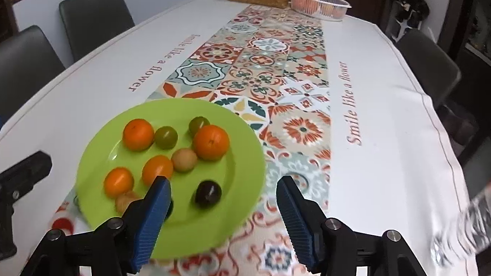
If the robot picked up the green plate at pixel 193,230 and carried it over to the orange at pixel 211,142, would it move up or down in the image?
Answer: up
Is the width of the orange at pixel 211,142 greater than 2.9 inches? Return a boolean.
Answer: False
